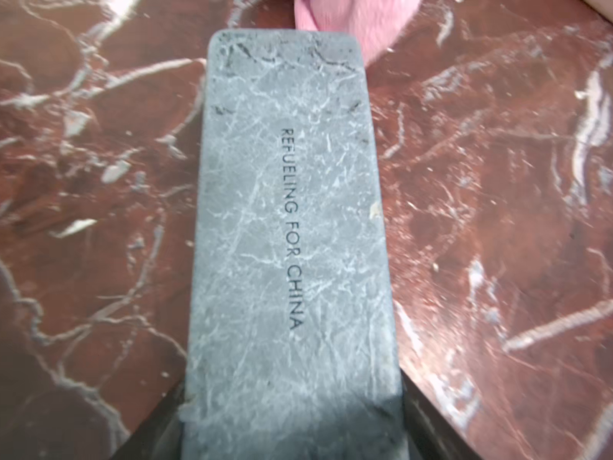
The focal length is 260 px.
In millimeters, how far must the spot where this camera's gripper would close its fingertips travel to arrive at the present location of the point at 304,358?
23

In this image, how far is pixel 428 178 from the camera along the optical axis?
0.144 metres

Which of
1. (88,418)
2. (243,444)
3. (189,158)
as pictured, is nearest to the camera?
(243,444)

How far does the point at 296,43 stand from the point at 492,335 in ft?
0.502

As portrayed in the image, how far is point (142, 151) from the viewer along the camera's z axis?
0.395ft

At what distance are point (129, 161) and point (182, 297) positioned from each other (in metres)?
0.066

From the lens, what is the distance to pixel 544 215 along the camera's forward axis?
15.0cm

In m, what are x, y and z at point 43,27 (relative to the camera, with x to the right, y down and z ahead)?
(-0.139, -0.100, 0.128)

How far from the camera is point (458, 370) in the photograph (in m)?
0.119

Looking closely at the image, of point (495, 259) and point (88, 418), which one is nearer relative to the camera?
point (88, 418)

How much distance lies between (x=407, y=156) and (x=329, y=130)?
0.065 meters

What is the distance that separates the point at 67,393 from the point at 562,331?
0.219 m

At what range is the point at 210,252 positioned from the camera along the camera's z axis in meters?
0.083

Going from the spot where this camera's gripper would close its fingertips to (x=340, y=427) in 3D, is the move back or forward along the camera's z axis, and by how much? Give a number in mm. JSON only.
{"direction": "back", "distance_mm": 22}

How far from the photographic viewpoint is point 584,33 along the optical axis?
7.84 inches

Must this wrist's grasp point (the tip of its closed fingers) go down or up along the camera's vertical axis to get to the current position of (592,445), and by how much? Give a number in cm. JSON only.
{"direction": "down", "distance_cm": 3.9}

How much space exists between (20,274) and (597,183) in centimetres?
30.0

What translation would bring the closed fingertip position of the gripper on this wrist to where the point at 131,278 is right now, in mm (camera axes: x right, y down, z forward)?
(-70, -31, 10)

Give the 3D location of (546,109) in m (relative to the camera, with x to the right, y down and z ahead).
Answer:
(0.153, -0.073, 0.172)

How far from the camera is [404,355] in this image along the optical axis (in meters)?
0.117

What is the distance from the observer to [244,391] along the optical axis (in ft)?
0.242

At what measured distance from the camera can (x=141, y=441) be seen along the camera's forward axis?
60 mm

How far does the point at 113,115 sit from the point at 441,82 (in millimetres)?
187

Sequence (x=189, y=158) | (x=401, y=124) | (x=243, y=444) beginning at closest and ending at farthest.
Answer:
(x=243, y=444) → (x=189, y=158) → (x=401, y=124)

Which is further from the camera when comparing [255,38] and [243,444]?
[255,38]

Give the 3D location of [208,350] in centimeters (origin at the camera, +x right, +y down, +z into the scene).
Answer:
(-2.9, 3.3, 7.6)

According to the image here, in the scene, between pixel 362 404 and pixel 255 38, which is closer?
pixel 362 404
